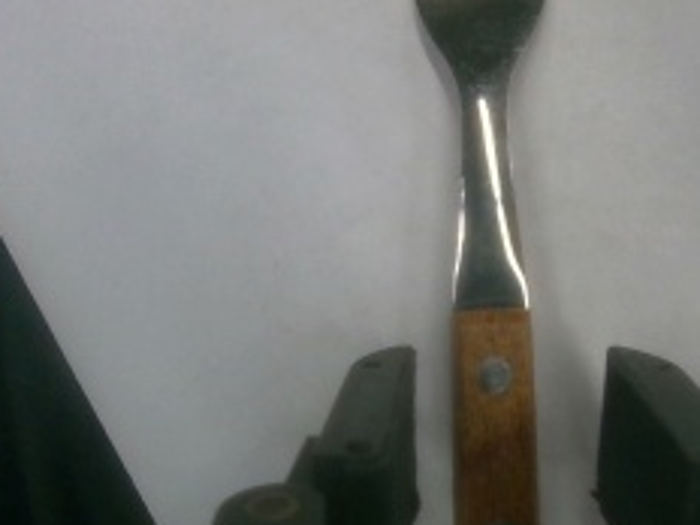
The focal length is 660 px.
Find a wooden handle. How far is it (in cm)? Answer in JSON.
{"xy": [493, 466], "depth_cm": 10.8}
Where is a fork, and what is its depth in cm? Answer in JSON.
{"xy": [481, 22], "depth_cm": 11.5}
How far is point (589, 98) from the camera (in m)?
0.117
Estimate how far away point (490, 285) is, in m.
0.111
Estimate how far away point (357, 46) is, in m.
0.119
